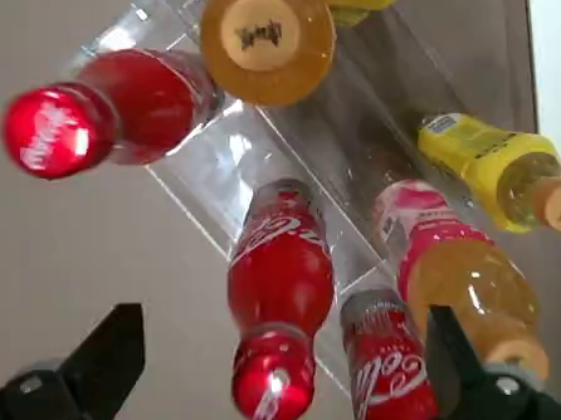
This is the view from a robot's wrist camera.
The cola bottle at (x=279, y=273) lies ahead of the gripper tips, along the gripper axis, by 5.1 cm.
